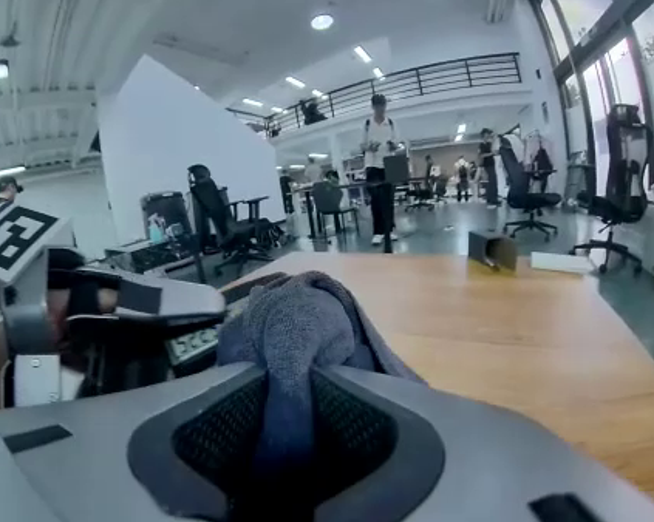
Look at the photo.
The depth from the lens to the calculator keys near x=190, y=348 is 13.7 centimetres.
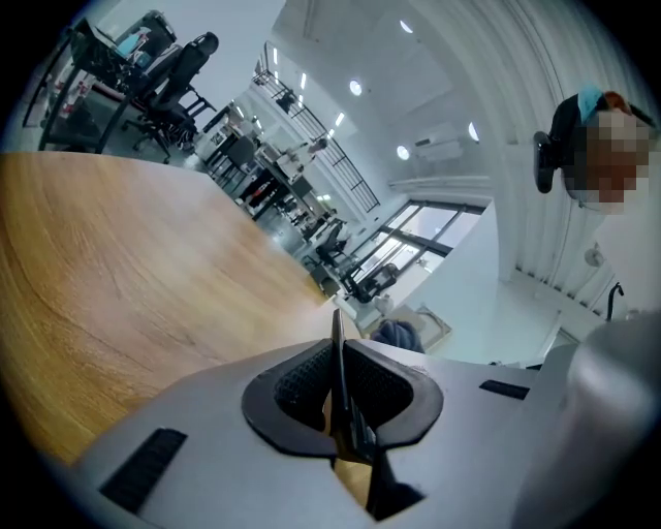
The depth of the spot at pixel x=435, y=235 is 388.6 centimetres.
